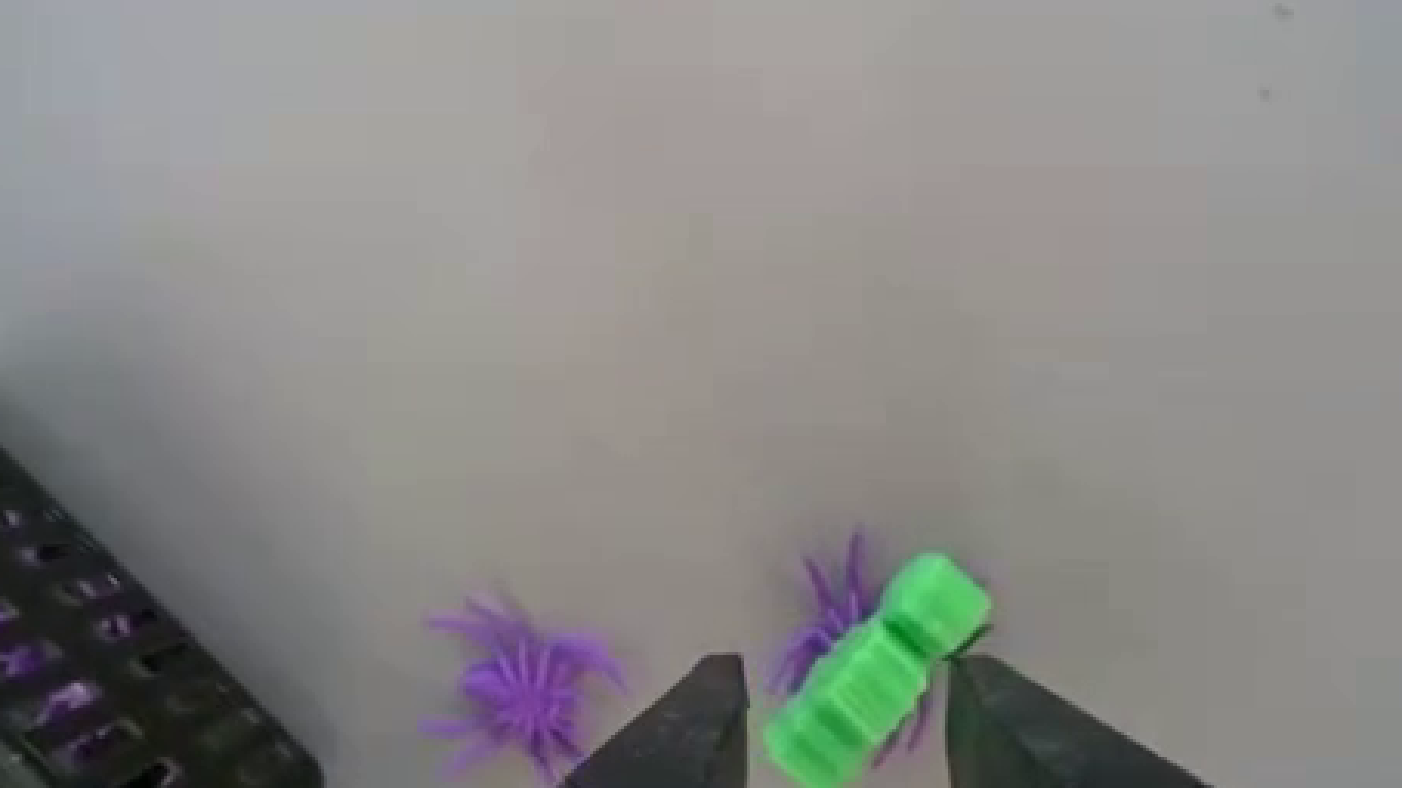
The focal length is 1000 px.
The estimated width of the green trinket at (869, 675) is 1.4 cm.
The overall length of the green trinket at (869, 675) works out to 3.6 cm.
